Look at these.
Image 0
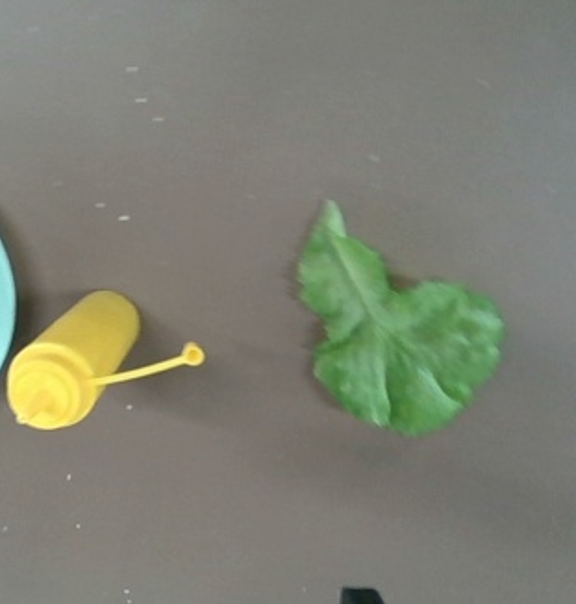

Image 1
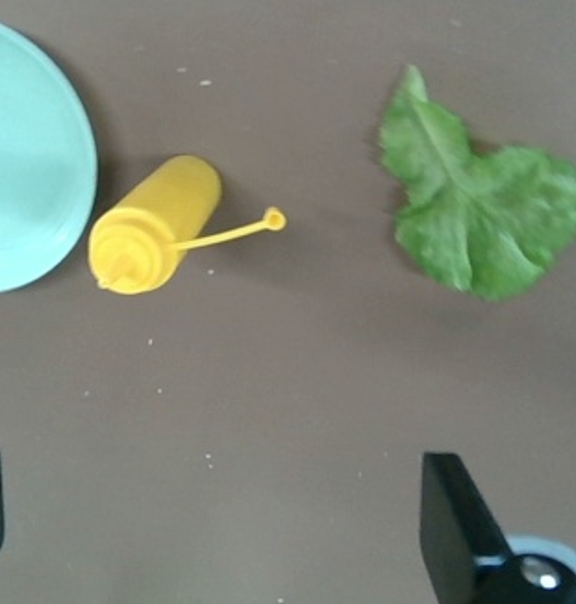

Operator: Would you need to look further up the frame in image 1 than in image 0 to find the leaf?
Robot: yes
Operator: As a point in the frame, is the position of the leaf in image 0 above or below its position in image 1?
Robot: below
